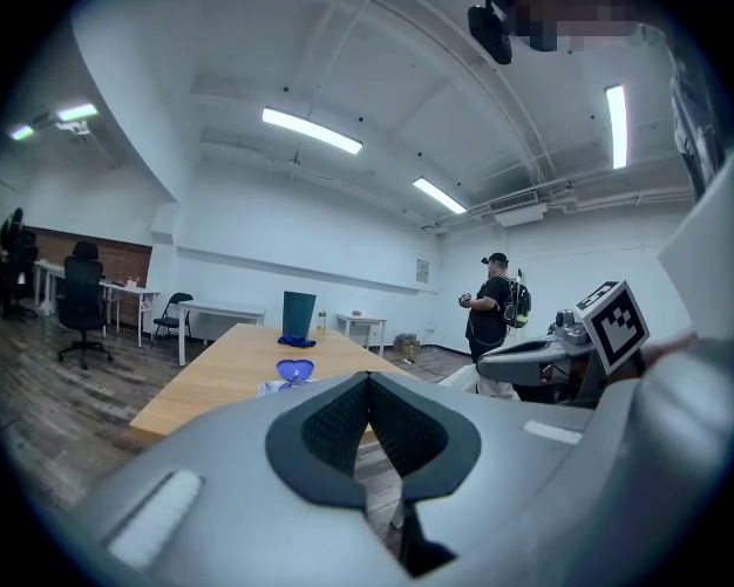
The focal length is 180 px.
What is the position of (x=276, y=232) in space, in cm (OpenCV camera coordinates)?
(-152.4, -101.3, 267.0)

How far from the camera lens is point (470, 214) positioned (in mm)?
3303

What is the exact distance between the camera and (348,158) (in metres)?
2.48

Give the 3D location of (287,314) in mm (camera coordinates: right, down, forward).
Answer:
(-490, 133, 1040)

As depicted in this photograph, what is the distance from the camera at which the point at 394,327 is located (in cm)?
395.8

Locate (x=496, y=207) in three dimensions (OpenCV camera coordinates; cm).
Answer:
(239.2, -155.9, 261.3)

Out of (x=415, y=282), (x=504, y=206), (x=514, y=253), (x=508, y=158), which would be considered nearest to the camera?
(x=508, y=158)

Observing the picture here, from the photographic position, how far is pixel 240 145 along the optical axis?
1811 millimetres

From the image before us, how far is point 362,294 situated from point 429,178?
260.8cm

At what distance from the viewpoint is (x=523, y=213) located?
2383 mm

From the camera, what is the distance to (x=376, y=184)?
3.12m

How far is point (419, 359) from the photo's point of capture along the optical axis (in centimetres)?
329.2

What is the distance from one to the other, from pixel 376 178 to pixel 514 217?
8.915 feet

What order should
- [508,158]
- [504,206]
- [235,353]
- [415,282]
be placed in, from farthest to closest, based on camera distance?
[415,282] → [504,206] → [508,158] → [235,353]

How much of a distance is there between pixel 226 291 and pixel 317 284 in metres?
1.54

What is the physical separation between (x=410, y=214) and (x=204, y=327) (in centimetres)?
463.0

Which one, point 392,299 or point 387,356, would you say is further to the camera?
point 392,299

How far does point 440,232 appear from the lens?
14.841 feet

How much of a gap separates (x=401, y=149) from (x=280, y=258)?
2.62 m

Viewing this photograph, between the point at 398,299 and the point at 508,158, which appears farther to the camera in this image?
the point at 398,299

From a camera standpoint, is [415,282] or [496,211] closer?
[496,211]

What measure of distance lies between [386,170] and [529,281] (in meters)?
3.43

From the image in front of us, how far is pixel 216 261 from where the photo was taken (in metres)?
2.30
